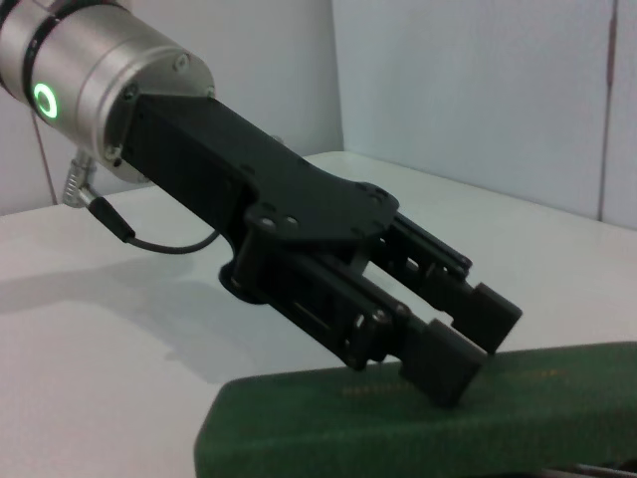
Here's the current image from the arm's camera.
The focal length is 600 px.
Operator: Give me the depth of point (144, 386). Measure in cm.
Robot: Point (144, 386) sits about 31.4 centimetres away.
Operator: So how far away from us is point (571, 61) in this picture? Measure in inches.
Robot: About 18.7 inches.
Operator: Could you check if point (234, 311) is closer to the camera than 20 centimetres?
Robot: No.
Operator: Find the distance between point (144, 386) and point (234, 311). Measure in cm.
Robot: Around 8.9 centimetres, point to point.
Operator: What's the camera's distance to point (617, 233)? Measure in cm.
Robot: I'd say 47.6 centimetres.
